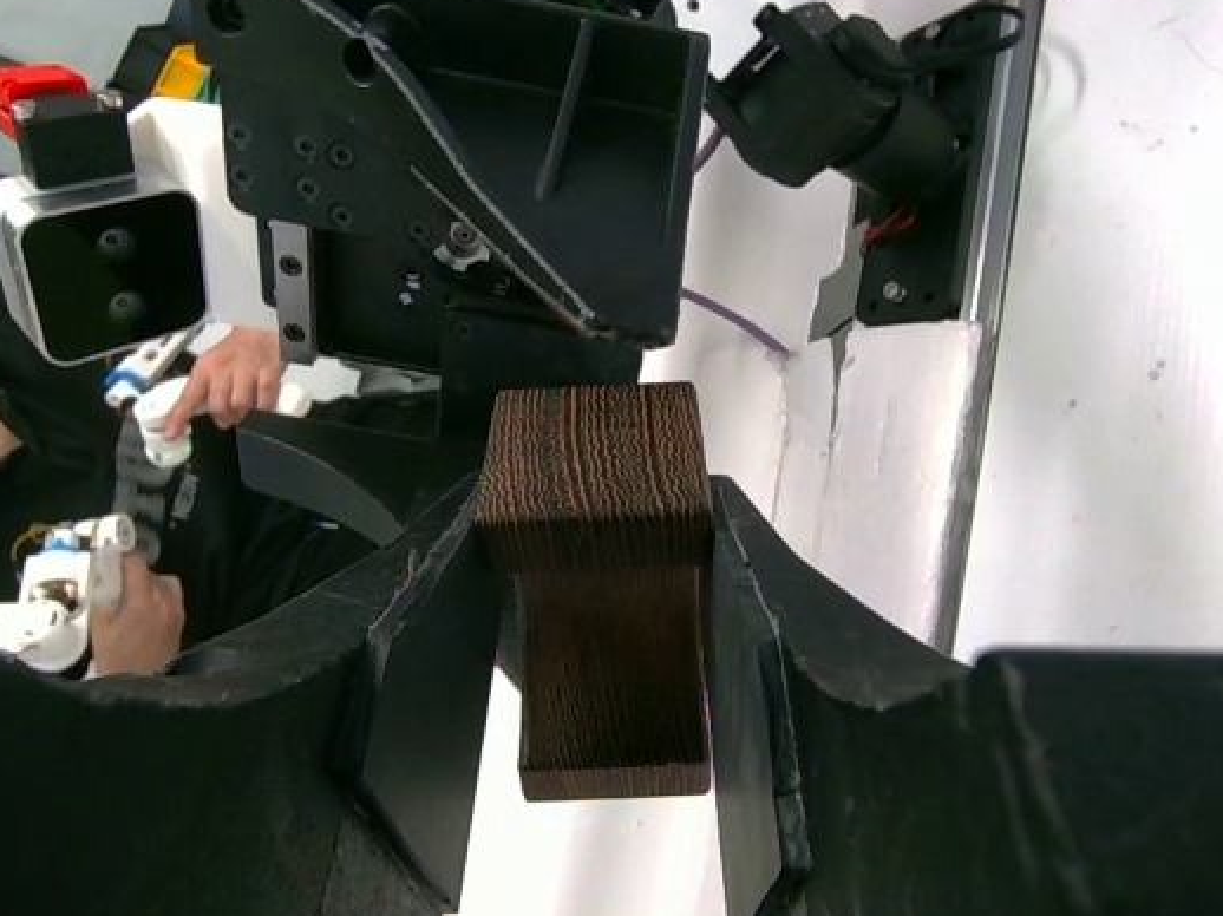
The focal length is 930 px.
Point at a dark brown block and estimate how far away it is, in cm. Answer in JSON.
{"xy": [596, 511], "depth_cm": 11.7}
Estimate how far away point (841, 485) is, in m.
0.54
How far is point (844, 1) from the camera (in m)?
0.68
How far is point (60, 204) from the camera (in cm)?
20.9
